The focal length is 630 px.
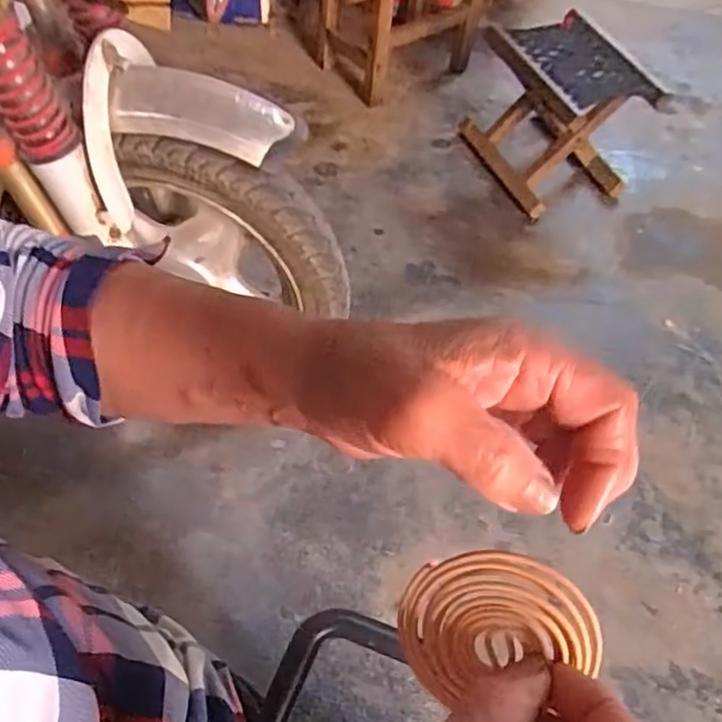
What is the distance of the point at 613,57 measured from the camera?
1.26 m

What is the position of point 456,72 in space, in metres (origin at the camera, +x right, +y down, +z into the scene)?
(0.201, -0.595, 1.569)

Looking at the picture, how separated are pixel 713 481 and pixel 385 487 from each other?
1.629ft

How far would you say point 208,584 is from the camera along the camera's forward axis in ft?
2.47

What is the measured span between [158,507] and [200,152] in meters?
0.44

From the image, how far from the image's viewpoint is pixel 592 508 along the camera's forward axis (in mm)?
230

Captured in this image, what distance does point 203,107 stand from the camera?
632mm

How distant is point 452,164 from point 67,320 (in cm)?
116.2

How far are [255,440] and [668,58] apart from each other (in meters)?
1.51

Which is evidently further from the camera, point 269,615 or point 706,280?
point 706,280

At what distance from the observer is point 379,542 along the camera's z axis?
0.82m

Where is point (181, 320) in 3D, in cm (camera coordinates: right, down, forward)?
(-8.2, -1.5, 29.3)

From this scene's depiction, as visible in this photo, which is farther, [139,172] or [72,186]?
[139,172]

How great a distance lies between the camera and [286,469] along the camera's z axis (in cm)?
89.2

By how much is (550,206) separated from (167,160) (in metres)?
0.91

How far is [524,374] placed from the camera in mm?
231

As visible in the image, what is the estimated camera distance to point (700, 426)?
102.3 centimetres

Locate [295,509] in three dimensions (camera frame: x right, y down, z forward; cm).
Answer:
(-9.1, 21.0, 83.6)

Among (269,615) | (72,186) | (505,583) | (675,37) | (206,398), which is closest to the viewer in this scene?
(505,583)

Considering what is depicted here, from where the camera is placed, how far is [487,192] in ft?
4.16

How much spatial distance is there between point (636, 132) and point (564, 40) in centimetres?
30.4

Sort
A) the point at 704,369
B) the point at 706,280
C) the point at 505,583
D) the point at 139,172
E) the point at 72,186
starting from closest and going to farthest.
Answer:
the point at 505,583 → the point at 72,186 → the point at 139,172 → the point at 704,369 → the point at 706,280
